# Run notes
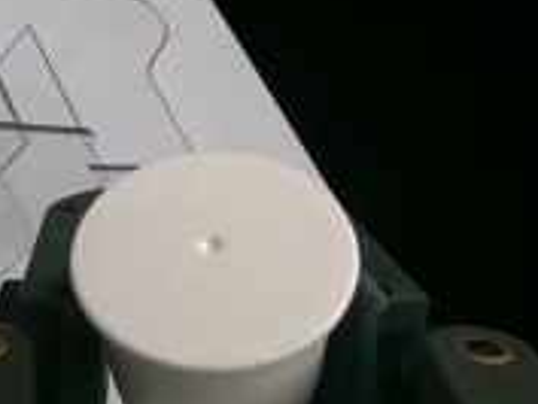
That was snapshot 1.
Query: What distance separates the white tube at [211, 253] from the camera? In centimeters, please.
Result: 8.2 cm
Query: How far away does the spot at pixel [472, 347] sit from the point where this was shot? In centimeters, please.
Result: 8.1 cm
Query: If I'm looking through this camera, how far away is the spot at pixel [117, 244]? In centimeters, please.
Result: 8.2 cm
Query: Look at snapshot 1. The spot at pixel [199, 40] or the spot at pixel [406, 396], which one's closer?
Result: the spot at pixel [406, 396]
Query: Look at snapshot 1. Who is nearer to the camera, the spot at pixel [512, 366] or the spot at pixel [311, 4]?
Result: the spot at pixel [512, 366]
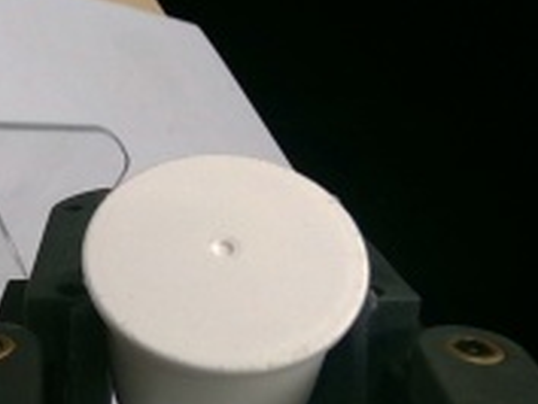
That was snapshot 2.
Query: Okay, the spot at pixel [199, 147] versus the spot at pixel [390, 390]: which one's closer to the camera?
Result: the spot at pixel [390, 390]
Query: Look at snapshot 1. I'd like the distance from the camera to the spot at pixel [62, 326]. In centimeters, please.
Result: 7.8 cm
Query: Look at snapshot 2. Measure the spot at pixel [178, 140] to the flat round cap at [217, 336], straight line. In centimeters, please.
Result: 38.3 cm
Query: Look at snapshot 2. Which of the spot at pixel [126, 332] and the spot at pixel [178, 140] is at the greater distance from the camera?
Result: the spot at pixel [178, 140]
